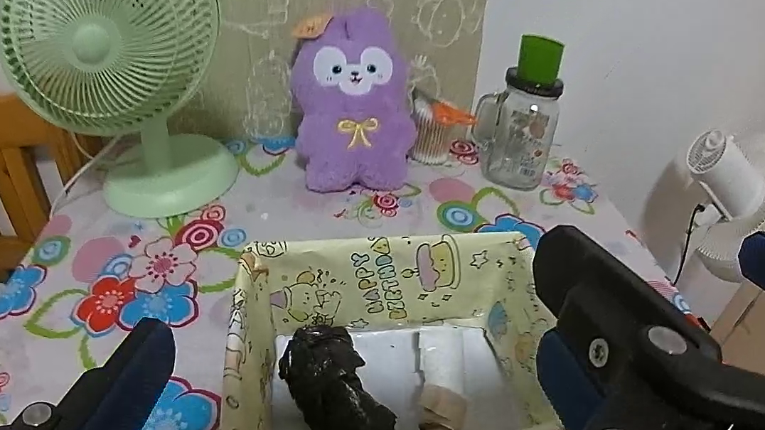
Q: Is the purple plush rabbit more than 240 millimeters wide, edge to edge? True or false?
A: false
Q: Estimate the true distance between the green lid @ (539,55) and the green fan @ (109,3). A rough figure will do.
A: ~432 millimeters
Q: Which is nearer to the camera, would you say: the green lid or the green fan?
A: the green fan
